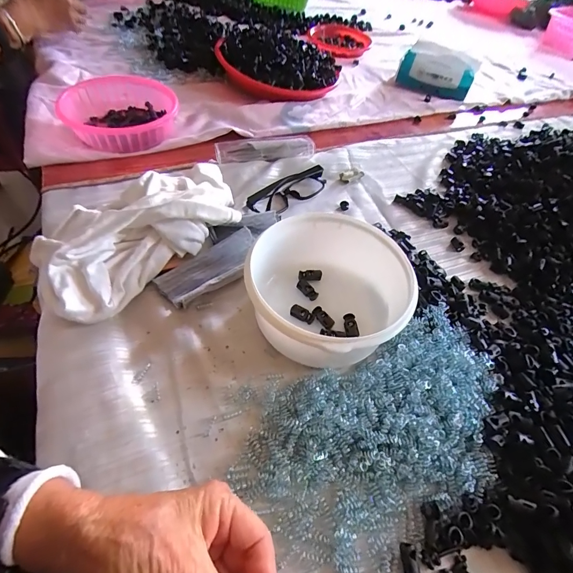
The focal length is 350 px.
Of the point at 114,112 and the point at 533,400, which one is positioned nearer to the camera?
the point at 533,400

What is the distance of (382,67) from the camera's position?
3.154 feet

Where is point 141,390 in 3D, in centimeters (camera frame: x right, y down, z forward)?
(-13.3, 9.6, 32.5)

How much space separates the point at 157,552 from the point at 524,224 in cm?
52.8

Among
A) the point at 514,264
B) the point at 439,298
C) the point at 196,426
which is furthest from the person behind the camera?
the point at 514,264

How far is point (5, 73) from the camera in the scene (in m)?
0.52

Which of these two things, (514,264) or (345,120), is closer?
(514,264)

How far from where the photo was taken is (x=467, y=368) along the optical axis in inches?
13.31

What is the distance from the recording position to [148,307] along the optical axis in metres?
0.38

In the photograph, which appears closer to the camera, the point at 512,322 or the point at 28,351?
the point at 512,322

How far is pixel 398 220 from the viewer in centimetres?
50.5

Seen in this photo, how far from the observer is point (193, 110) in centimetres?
68.6

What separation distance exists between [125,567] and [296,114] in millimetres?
714

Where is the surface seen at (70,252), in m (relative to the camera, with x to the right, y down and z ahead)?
(-0.219, -0.034, 0.357)

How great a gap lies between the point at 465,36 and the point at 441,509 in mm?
1446

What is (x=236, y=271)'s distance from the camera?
395 mm

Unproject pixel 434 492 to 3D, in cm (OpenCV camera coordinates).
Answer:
(12.1, 16.8, 28.7)

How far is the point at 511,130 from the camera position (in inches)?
28.18

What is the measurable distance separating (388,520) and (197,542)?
5.97 inches

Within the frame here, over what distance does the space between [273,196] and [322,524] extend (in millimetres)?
389

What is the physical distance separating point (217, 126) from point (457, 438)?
1.871ft

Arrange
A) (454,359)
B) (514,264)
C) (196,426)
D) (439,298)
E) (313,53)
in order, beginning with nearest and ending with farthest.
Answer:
1. (196,426)
2. (454,359)
3. (439,298)
4. (514,264)
5. (313,53)

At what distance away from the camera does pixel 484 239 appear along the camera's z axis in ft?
1.57
